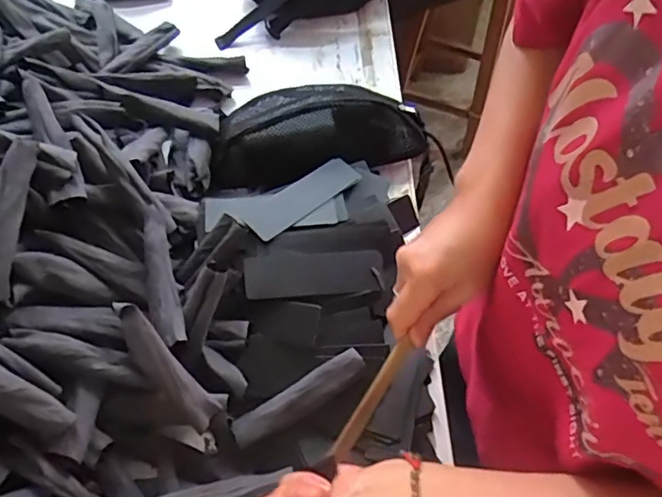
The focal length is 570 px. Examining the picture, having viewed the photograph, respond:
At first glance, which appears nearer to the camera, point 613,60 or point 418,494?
point 613,60

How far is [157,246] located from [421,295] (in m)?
0.301

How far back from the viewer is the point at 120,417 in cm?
57.4

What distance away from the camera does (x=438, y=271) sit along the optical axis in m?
0.419

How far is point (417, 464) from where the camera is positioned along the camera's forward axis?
1.281 ft

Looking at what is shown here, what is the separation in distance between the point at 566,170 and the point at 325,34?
0.677m

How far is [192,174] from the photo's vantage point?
0.706 meters

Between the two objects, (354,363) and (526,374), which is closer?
(526,374)

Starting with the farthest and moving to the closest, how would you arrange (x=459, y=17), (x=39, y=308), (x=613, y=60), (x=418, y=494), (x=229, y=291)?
(x=459, y=17) → (x=229, y=291) → (x=39, y=308) → (x=418, y=494) → (x=613, y=60)

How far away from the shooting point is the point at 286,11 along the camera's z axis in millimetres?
886

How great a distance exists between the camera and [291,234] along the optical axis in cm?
65.6

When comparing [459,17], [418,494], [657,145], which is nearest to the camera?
[657,145]

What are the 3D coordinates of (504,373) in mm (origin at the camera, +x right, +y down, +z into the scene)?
(137, 100, 454)

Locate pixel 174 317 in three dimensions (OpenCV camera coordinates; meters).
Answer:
(-0.156, 0.068, 0.570)

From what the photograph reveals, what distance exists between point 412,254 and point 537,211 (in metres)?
0.115

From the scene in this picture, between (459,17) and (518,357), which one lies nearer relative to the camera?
(518,357)

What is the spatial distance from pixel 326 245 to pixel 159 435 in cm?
27.0

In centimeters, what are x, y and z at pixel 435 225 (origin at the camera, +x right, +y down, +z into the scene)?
(8.1, -1.8, 44.2)

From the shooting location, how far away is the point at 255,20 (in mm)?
892

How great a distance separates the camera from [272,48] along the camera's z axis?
0.875 m

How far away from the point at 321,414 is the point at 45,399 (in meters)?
0.259

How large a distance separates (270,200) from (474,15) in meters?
1.316

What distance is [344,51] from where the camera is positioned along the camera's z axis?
88.9 centimetres
